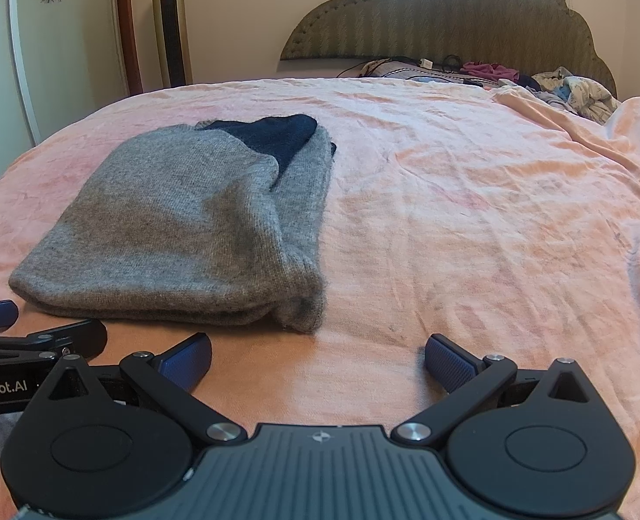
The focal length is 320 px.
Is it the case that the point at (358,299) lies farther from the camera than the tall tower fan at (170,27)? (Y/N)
N
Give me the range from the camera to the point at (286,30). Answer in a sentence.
From the lens, the point at (286,30) is about 1155 millimeters away.
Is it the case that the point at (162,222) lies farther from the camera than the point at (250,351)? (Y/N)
Y
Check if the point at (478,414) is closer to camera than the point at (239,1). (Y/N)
Y
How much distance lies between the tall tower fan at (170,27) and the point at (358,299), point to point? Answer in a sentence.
As the crow flies, the tall tower fan at (170,27) to the point at (358,299) is 1356 millimeters.
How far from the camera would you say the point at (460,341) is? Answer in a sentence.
Along the camera's viewing axis, the point at (460,341) is 141 millimeters out.
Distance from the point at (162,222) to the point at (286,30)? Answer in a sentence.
A straight line from the point at (286,30) to the point at (162,222) would be 1389 millimeters long.
